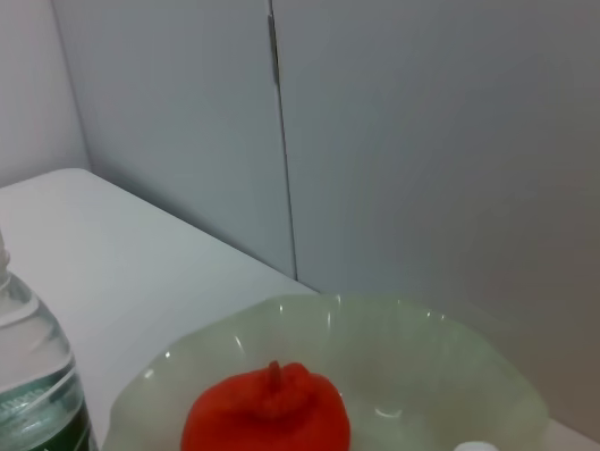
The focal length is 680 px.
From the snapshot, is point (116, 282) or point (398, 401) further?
point (116, 282)

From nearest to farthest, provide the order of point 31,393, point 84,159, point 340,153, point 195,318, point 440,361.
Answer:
point 31,393 → point 440,361 → point 340,153 → point 195,318 → point 84,159

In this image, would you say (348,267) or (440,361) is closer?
(440,361)

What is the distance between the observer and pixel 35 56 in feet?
2.470

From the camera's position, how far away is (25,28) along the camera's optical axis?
73.5cm

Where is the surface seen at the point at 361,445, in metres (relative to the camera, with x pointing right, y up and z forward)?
(0.035, -0.124, 0.390)

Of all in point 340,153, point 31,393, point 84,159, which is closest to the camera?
point 31,393

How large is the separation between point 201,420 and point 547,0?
0.848 ft

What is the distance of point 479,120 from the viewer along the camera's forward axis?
13.81 inches

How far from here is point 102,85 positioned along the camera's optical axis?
722mm

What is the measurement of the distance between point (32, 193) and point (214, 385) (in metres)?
0.464

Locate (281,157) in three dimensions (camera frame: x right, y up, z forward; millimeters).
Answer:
(-13, 50, 508)

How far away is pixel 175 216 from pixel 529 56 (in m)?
0.454

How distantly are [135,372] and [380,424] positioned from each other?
176 mm

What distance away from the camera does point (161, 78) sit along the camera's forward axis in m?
0.613

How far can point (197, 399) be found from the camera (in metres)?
0.369

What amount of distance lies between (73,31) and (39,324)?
50.5 cm

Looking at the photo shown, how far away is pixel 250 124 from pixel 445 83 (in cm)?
20.2

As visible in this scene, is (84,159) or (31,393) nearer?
(31,393)

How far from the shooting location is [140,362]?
1.588ft

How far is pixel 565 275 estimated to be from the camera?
13.61 inches

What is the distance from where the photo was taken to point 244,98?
518mm

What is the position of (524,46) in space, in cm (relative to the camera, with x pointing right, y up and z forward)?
(10.4, 8.3, 31.4)
